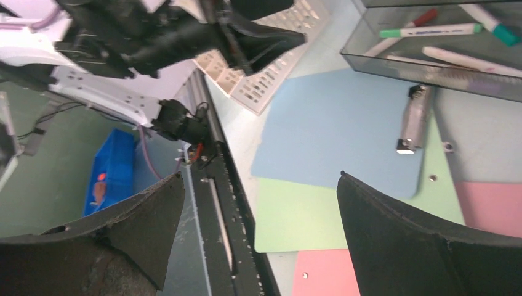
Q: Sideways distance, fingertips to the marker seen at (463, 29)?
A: I'd say 0.259 m right.
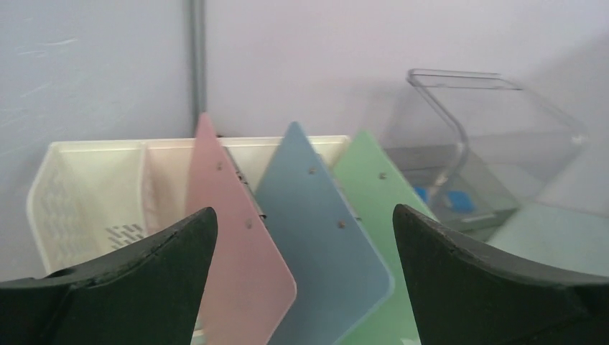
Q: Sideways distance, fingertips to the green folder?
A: I'd say 0.080 m right.
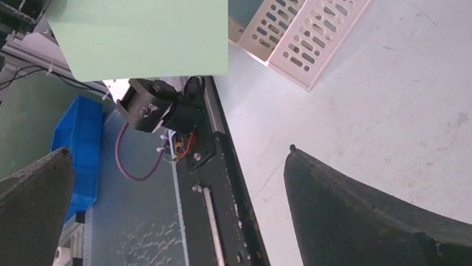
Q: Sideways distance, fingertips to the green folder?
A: I'd say 0.049 m left.
